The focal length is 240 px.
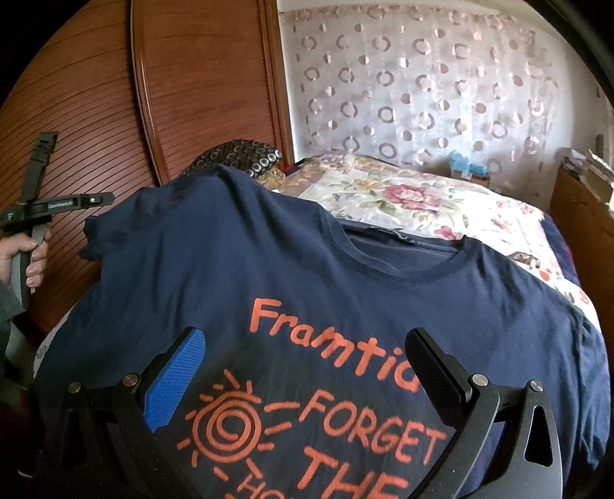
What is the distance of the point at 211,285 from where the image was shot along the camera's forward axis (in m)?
0.265

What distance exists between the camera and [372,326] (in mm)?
216

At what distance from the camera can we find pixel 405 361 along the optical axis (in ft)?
0.600

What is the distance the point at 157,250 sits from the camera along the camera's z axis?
25.2 cm

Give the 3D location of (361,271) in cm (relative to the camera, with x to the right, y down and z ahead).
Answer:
(6.4, 0.8, 27.4)

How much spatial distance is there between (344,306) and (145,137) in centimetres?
82.2

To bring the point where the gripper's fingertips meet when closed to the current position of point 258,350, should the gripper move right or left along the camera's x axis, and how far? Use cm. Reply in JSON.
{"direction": "left", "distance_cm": 4.4}

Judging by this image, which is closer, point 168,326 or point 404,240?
point 168,326

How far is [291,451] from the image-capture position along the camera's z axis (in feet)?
0.439

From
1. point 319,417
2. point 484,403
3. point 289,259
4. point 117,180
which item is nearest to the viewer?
point 484,403

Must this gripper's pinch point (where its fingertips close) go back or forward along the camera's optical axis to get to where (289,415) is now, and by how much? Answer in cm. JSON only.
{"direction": "forward", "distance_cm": 2.8}

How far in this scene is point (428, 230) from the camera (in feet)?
2.536

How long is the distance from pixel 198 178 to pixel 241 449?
34.1 centimetres

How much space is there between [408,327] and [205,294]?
0.218m

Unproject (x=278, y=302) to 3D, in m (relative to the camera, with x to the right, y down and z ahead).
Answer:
(-0.029, 0.040, 0.250)

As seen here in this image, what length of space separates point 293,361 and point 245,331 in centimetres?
5.9

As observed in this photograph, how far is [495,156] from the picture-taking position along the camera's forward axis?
50.01 inches

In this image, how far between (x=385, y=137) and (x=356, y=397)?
1986mm

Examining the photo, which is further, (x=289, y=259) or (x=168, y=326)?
(x=289, y=259)

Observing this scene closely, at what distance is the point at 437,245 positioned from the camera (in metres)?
0.294

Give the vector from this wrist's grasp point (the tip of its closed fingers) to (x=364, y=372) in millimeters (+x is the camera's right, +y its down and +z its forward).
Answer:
(47, 53, 52)

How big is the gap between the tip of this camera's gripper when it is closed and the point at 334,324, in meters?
0.099

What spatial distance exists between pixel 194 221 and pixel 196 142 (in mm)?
686

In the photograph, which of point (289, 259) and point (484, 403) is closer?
point (484, 403)

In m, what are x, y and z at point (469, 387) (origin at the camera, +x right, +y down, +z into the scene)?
(0.055, 0.042, 0.060)

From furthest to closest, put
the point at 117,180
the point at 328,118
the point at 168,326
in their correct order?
the point at 328,118
the point at 117,180
the point at 168,326

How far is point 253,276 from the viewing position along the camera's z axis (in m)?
0.278
